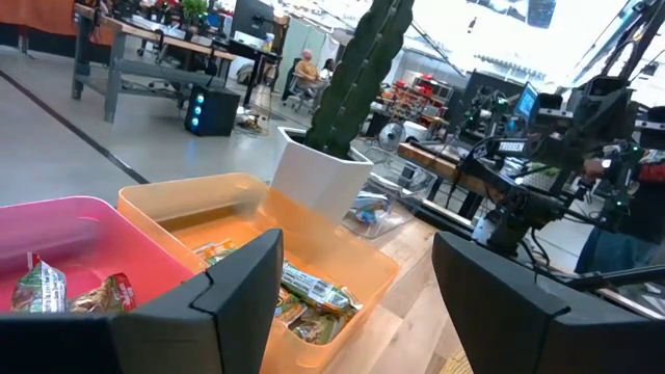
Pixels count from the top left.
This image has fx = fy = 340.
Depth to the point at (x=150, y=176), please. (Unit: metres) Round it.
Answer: About 2.21 meters.
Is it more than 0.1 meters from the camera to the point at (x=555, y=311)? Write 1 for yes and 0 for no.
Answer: 0
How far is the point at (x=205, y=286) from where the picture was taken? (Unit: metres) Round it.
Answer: About 0.07 meters.
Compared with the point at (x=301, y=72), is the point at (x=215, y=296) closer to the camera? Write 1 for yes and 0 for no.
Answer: 1
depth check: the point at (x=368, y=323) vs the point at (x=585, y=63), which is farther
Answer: The point at (x=585, y=63).
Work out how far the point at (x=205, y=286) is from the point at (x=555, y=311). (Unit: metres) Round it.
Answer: About 0.07 meters.
